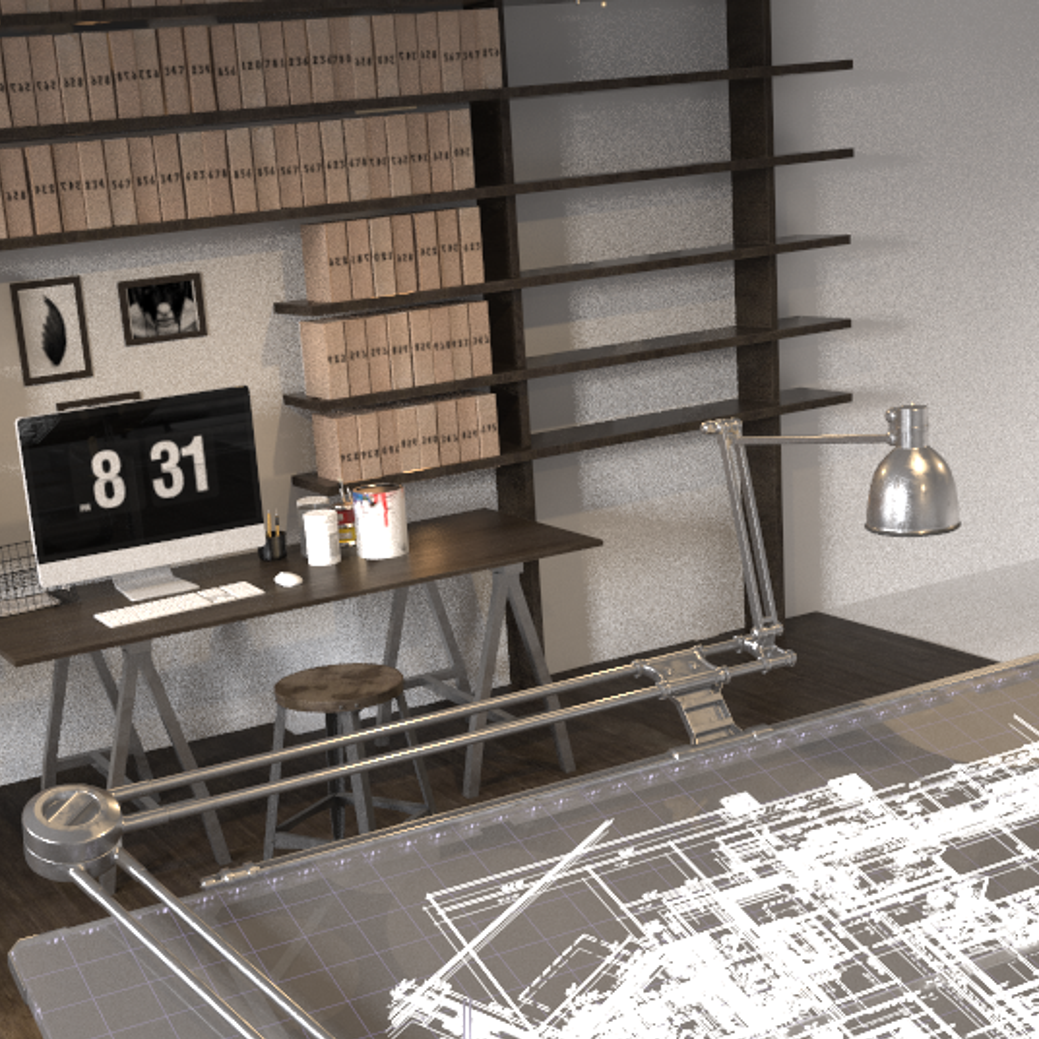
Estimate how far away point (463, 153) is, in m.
5.032
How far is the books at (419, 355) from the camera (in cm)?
514.4
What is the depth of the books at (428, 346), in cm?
517.0
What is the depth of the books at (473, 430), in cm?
530.0
